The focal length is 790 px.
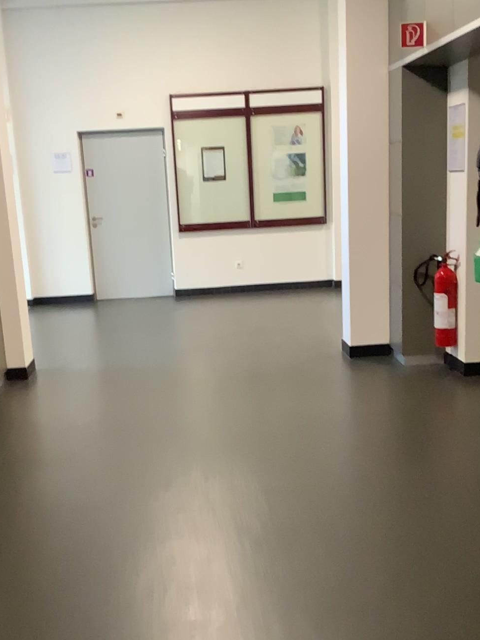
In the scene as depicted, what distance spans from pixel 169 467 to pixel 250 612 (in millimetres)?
1429

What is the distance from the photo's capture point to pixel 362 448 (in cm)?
413

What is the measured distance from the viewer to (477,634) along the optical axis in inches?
95.7

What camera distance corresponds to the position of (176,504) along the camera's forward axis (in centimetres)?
348

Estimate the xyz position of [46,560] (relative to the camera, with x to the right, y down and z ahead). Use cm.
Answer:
(-75, 93, 301)

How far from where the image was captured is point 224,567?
9.52ft

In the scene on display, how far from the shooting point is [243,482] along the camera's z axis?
3.73m

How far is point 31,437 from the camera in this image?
4.51 metres

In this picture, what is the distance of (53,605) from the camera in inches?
106

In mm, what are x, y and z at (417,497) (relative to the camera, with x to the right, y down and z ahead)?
(783, 780, 3473)

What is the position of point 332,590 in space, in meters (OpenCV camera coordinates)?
(0.32, 0.94, 2.72)

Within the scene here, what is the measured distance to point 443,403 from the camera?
192 inches

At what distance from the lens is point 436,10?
14.7ft
